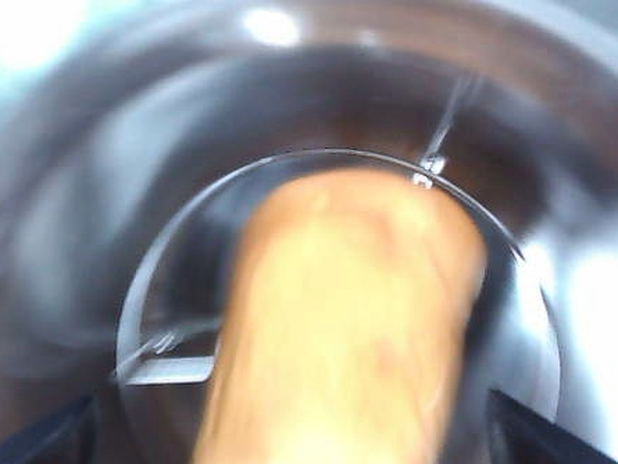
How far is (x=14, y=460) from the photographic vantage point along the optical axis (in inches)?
3.60

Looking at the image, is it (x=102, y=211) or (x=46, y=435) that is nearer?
(x=46, y=435)

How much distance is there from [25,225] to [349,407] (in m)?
0.07

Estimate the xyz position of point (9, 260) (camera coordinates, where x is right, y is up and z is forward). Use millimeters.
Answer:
(-61, -6, 127)

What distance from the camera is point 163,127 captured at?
0.13m

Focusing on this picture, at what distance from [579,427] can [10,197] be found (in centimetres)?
12.4

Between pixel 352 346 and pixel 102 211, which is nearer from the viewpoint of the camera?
pixel 352 346

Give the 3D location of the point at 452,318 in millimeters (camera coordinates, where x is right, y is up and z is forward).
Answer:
(26, -16, 116)

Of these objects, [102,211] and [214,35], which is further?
[102,211]

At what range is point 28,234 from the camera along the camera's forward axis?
5.02 inches

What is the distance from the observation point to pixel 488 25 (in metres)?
0.11

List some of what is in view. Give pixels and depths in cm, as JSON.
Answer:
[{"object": "orange-brown potato", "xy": [329, 378], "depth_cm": 11.1}]

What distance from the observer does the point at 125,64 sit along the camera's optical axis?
4.52 inches

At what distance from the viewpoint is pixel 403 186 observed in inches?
4.72

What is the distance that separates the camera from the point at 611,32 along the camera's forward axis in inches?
9.04

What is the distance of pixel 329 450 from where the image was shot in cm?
11.0

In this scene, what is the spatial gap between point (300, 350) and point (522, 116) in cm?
5.8
